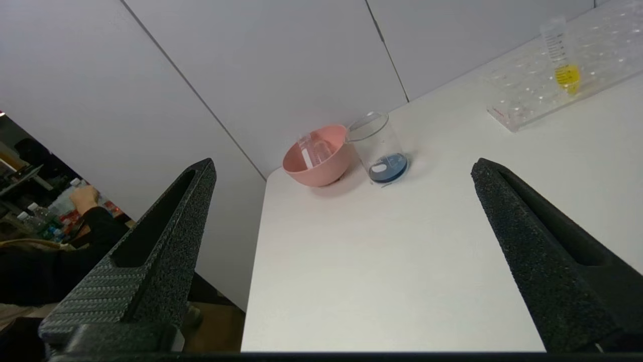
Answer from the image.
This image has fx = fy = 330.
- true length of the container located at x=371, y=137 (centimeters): 13
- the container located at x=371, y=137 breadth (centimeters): 7
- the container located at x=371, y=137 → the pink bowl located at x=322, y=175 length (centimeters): 13
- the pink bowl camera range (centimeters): 61
